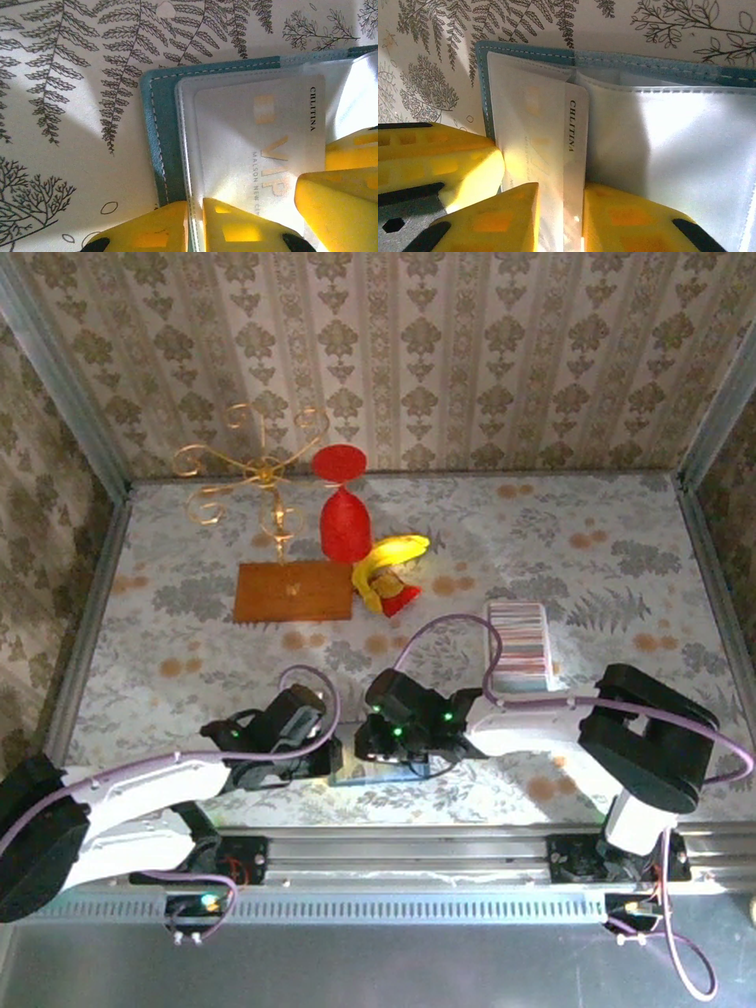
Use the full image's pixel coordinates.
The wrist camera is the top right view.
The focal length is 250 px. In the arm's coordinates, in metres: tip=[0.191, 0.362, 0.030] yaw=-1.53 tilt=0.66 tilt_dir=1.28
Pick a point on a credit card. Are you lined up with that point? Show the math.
Credit card: at (575, 139)
Spot straight below the gripper: (560, 193)
Offset right in the picture: about 0.007 m
Offset up in the picture: about 0.025 m
Picture right, in the arm's axes = (cos(yaw), sin(yaw)) = (cos(-1.53), sin(-1.53)) = (0.041, -0.999)
Picture up, in the arm's axes = (-sin(yaw), cos(yaw)) = (0.999, 0.041)
Move = offset right * picture right + offset up * picture up = 0.007 * (0.041, -0.999) + 0.025 * (0.999, 0.041) = (0.025, -0.006) m
Goal = tip + move = (0.191, 0.362) + (0.025, -0.006) = (0.216, 0.356) m
Distance to move = sqrt(0.025^2 + (-0.006)^2) = 0.026 m
Lined up (within 0.02 m)? 0.026 >= 0.02, so no
